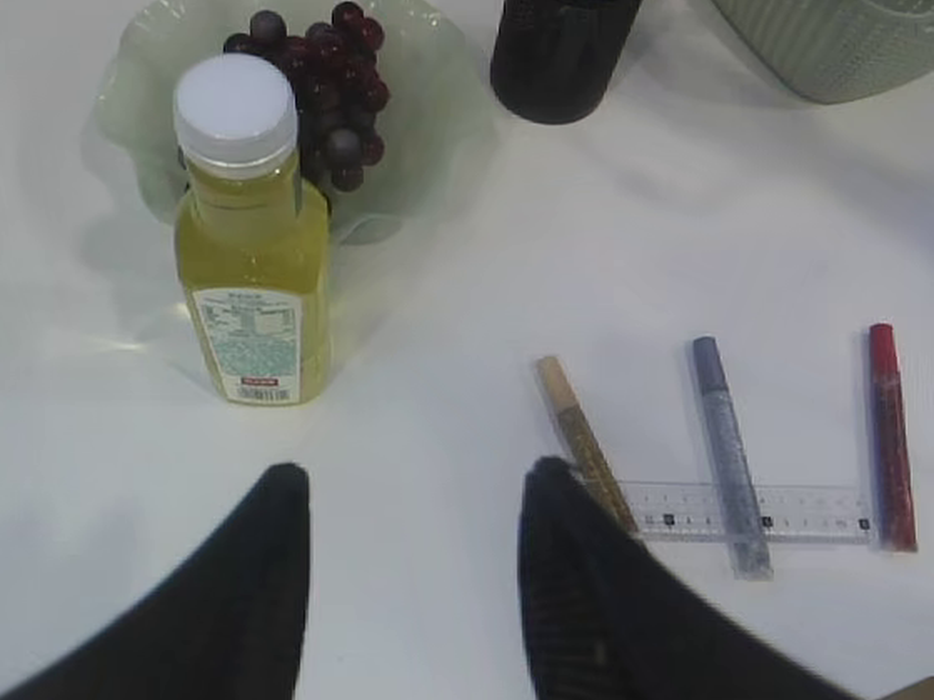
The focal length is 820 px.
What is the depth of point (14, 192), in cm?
48.7
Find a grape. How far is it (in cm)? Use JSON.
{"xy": [269, 30], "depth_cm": 42.6}
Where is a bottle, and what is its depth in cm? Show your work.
Location: (254, 222)
Edge pixels: (175, 230), (327, 229)
Span in pixels = sqrt((327 - 175)**2 + (230 - 229)**2) = 152 px
True span ~ 5.9 cm
Depth = focal length * true span / span in pixels = 820 * 5.9 / 152 = 31.8 cm
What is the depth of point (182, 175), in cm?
44.2
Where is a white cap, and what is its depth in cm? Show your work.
Location: (236, 105)
Edge pixels: (236, 54), (236, 179)
Span in pixels = 179 - 54 = 125 px
True span ~ 4.2 cm
Depth = focal length * true span / span in pixels = 820 * 4.2 / 125 = 27.6 cm
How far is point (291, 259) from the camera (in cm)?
32.0
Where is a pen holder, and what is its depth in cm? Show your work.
Location: (561, 42)
Edge pixels: (502, 17), (625, 41)
Span in pixels = sqrt((625 - 502)**2 + (41 - 17)**2) = 125 px
True span ~ 7.6 cm
Depth = focal length * true span / span in pixels = 820 * 7.6 / 125 = 49.9 cm
